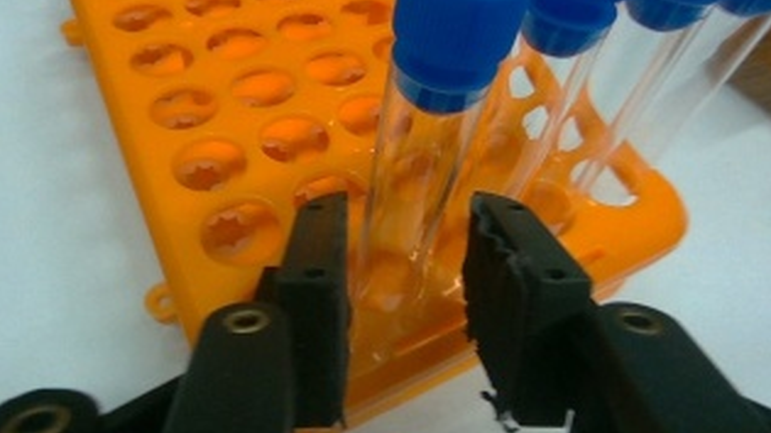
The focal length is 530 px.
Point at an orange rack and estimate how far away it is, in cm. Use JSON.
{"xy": [231, 30], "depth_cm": 16.8}
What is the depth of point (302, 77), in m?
0.155
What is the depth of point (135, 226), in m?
0.178
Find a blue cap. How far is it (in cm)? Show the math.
Position in the image: (458, 45)
Endpoints: (394, 12), (518, 27)
Size in the image = sqrt((518 - 394)^2 + (27 - 12)^2) = 125 px
Real size ≈ 1.3 cm
Depth = focal length * real size / size in the image = 530 * 1.3 / 125 = 5.5 cm
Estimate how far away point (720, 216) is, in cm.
19.6
